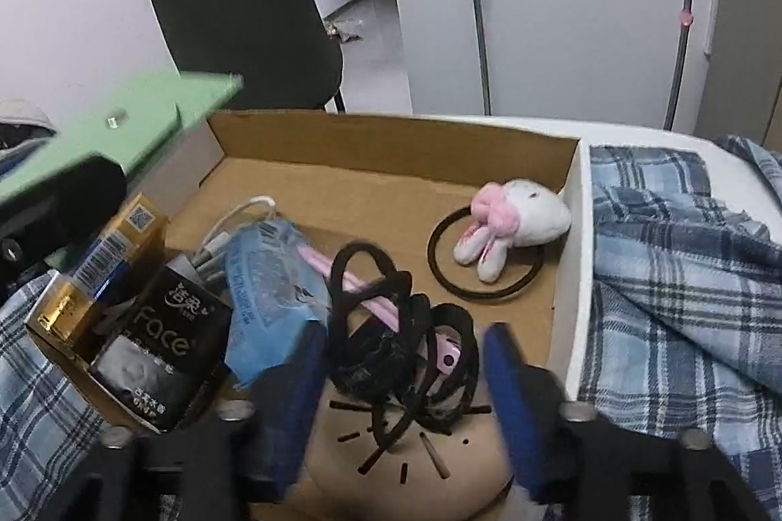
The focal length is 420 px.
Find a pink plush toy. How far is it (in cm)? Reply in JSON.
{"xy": [521, 211], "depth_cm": 16.8}
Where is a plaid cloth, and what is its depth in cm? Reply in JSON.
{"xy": [728, 333], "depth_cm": 12.7}
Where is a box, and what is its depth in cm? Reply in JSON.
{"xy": [382, 180], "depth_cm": 23.5}
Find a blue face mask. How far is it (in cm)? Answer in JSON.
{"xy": [277, 293], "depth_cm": 14.3}
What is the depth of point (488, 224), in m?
0.173
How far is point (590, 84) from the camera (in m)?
1.123
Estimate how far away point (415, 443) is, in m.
0.124
